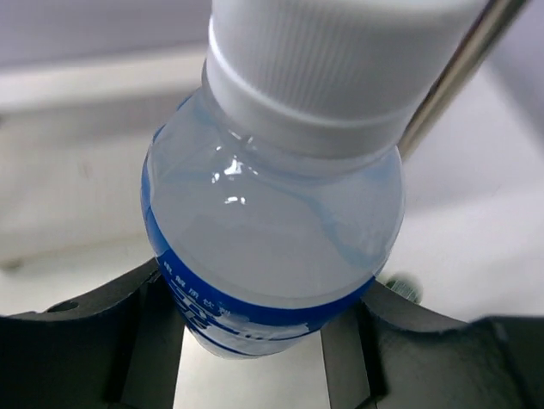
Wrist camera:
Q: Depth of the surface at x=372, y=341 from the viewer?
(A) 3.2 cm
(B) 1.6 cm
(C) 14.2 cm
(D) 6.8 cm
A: D
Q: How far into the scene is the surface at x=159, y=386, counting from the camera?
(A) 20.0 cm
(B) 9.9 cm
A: B
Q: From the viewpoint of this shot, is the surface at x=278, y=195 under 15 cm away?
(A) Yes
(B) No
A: A
